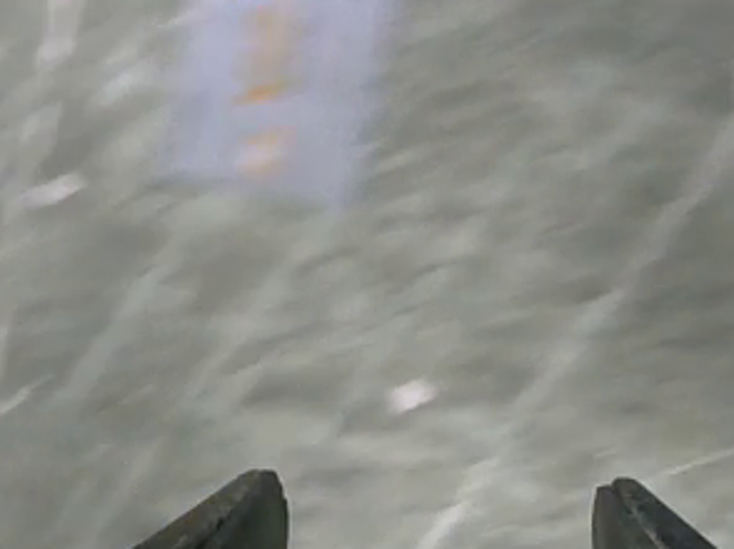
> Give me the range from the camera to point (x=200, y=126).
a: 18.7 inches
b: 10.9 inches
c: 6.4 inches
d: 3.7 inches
b
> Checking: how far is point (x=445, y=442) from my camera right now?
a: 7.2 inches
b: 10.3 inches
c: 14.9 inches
b
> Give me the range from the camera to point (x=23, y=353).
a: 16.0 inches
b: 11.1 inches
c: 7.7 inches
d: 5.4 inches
b
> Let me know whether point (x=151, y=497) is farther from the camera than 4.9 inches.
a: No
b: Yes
b
